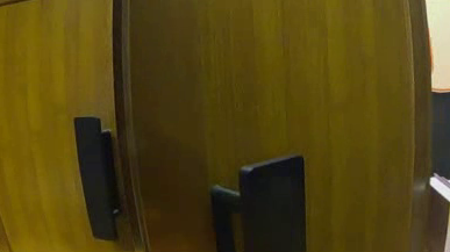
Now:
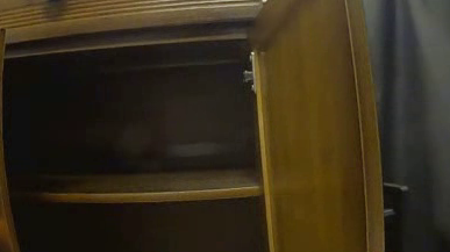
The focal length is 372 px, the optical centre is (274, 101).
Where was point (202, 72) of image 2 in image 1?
out of view
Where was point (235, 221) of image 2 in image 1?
hidden
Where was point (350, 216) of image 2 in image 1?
moved
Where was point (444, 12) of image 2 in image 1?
out of view
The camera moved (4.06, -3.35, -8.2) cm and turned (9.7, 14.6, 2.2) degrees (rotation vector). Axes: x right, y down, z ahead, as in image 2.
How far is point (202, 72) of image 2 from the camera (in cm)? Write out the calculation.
In image 1: out of view, so can't triangulate
Depth ~ 82.8 cm
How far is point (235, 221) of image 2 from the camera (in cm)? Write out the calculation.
In image 1: hidden, so can't triangulate
Depth ~ 81.6 cm
